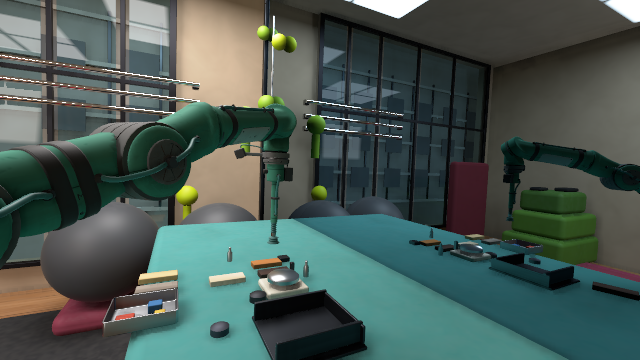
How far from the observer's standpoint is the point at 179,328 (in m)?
0.67

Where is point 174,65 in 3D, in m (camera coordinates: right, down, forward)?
(-1.394, -1.097, 2.726)

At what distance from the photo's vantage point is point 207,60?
294.4 centimetres

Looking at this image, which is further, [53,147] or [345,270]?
[345,270]

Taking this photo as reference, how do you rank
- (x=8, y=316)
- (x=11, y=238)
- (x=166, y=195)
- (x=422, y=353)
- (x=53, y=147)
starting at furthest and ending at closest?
(x=8, y=316) > (x=422, y=353) > (x=166, y=195) > (x=53, y=147) > (x=11, y=238)

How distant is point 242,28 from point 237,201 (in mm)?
1884

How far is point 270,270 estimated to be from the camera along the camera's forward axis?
100.1 cm

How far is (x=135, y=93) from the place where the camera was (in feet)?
8.15

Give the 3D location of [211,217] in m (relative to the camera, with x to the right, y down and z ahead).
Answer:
(-0.762, 0.263, 1.997)

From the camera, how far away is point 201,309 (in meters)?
0.76

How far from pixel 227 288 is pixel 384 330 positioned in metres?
0.49

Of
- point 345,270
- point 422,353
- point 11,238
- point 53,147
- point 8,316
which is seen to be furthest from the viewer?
point 8,316

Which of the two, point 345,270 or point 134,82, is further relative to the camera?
point 134,82

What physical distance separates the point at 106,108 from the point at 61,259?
4.276ft

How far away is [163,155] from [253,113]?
0.853ft

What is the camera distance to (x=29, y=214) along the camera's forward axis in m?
0.26

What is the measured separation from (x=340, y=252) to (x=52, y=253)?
5.836 ft

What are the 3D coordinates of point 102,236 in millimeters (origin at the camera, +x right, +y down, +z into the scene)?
(-1373, 357, 1796)

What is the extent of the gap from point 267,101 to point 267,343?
2.12 metres

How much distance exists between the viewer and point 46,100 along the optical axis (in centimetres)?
222.6

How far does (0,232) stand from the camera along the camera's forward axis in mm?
226

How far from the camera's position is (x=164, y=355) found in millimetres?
574
